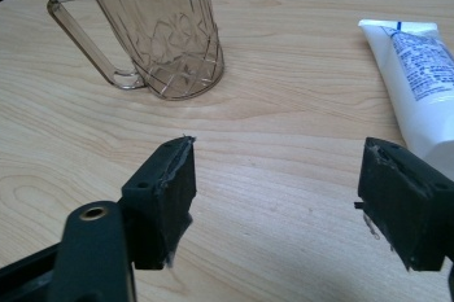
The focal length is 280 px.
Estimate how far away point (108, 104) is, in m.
0.24
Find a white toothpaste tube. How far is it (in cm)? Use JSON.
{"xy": [450, 136], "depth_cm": 12.5}
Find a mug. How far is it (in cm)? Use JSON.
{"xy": [161, 20], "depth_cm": 17.9}
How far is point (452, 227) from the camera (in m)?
0.07
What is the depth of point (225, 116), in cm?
21.1
